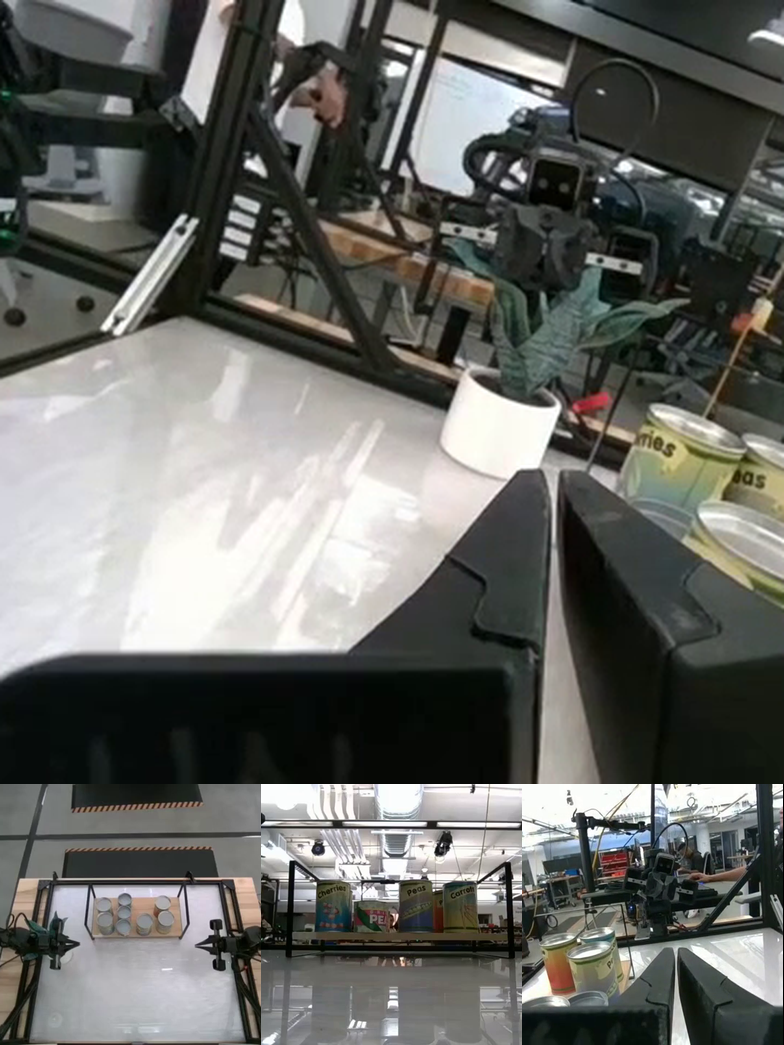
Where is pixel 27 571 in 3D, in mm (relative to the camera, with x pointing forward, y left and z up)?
(362, 170, -85)

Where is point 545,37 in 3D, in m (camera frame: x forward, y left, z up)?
(3.799, -0.852, 1.950)

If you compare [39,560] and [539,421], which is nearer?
[39,560]

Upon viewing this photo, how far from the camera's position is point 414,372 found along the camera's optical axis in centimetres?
84.0

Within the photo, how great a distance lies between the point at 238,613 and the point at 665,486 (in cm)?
25.5

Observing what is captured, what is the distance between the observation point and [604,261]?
584 millimetres

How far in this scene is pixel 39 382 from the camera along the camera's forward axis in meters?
0.57

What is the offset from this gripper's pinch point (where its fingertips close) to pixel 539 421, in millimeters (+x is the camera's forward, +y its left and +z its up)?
(521, -108, -8)

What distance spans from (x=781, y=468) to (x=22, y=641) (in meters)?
0.41

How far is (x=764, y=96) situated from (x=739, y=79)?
194 millimetres

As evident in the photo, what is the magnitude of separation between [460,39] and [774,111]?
1.98 meters

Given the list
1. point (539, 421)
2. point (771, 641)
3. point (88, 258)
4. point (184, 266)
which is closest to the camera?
point (771, 641)

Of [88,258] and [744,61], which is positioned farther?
[744,61]

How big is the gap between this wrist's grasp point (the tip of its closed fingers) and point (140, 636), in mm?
288

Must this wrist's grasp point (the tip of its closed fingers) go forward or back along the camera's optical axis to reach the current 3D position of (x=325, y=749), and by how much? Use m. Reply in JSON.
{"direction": "back", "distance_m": 0.070}

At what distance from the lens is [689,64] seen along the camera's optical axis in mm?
4053

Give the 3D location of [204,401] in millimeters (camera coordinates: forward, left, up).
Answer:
(627, 155, -8)

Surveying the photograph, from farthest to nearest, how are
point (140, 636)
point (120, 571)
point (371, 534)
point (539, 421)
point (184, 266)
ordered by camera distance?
point (184, 266)
point (539, 421)
point (371, 534)
point (120, 571)
point (140, 636)

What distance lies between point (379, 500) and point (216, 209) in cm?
46.0

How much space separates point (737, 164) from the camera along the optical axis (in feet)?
13.51

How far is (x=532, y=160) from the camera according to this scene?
0.57 m

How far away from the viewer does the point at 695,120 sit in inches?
162.21

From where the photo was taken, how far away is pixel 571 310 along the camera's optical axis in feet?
1.99

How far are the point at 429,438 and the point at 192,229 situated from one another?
1.204ft

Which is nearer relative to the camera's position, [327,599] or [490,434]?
[327,599]

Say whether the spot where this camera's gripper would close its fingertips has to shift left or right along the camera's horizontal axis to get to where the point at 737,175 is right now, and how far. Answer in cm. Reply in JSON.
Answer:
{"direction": "right", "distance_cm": 212.1}

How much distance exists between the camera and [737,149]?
410.3cm
